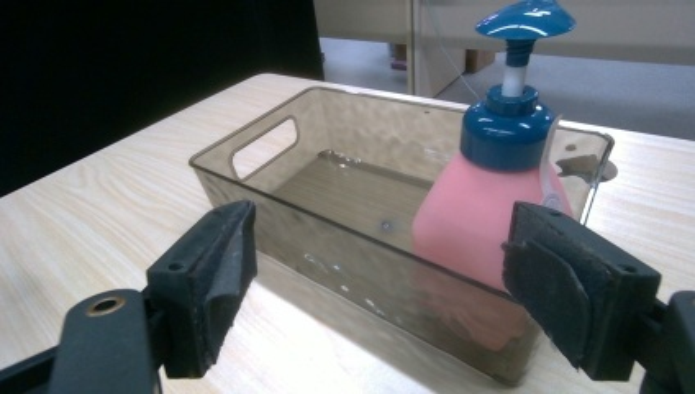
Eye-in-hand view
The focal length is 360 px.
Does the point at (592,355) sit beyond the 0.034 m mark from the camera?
yes
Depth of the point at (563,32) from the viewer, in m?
0.125 m
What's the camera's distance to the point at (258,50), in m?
1.417 m
